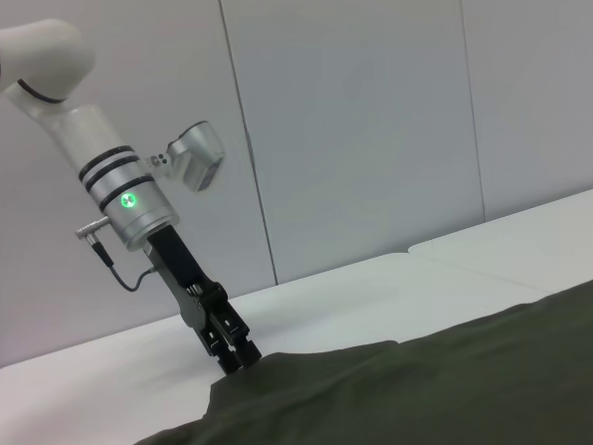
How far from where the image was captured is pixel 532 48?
3.338 feet

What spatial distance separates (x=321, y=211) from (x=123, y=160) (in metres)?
0.396

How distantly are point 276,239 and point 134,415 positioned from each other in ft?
1.222

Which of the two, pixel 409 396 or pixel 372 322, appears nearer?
pixel 409 396

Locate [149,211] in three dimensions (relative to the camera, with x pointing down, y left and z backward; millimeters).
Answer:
(-10, 135, -560)

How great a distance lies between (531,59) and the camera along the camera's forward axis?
1020mm

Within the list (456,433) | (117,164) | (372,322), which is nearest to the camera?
(456,433)

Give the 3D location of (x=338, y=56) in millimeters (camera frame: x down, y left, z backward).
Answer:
(-243, -62, -882)

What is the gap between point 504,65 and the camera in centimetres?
100.0

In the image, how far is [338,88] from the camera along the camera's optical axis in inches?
35.01

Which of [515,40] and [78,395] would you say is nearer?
[78,395]

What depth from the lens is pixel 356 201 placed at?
0.926 metres

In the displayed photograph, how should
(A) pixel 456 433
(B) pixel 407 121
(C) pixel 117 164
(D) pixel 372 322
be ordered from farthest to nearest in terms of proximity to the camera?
(B) pixel 407 121, (D) pixel 372 322, (C) pixel 117 164, (A) pixel 456 433

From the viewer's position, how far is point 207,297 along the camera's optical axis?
1.889 feet

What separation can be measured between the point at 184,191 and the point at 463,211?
47.2cm

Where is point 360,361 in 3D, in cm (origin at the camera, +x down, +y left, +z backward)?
(13.1, -6.0, -56.3)

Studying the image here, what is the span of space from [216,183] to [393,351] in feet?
1.244

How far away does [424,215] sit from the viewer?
97.9 cm

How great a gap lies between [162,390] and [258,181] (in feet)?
1.144

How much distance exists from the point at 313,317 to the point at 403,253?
0.261m

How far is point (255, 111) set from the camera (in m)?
0.843

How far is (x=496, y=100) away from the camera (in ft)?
3.293

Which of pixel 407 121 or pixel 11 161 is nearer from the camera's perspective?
pixel 11 161
